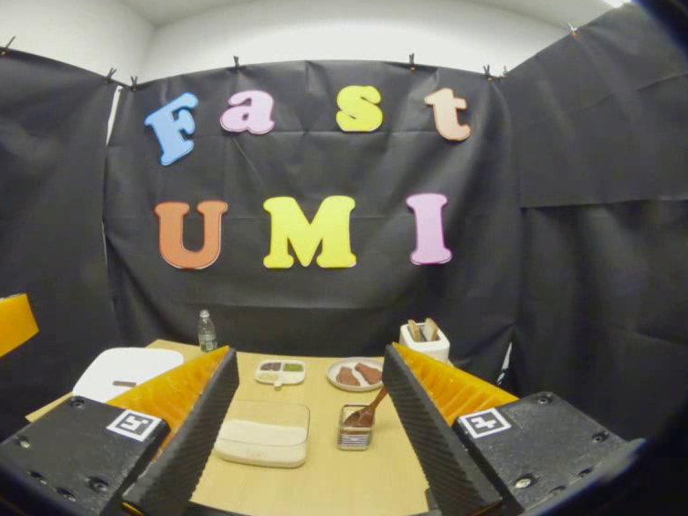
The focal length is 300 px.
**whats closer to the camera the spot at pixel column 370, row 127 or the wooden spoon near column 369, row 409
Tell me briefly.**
The wooden spoon near column 369, row 409 is in front.

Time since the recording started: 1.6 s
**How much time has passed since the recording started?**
1.6 seconds have passed since the recording started.

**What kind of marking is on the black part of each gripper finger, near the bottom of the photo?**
Each has a small black-and-white square marker on it.

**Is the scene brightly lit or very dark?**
Brightly lit

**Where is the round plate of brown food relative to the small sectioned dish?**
To the right of it

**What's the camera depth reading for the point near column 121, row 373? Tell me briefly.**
Maybe 20.8in.

